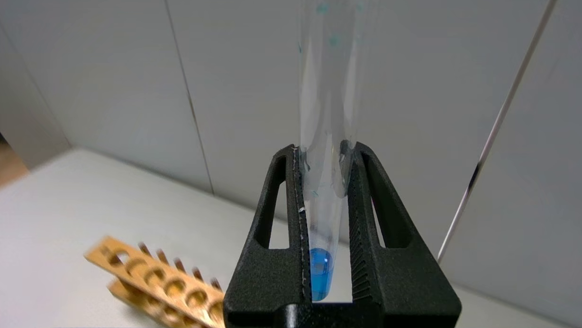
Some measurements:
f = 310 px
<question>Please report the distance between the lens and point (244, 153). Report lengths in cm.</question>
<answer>roughly 47.6 cm</answer>
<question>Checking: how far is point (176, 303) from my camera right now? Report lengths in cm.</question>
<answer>roughly 31.9 cm</answer>
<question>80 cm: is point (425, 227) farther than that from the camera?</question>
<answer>no</answer>
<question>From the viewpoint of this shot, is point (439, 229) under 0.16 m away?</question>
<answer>no</answer>
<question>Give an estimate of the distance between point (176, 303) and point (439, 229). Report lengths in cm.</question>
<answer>roughly 31.7 cm</answer>
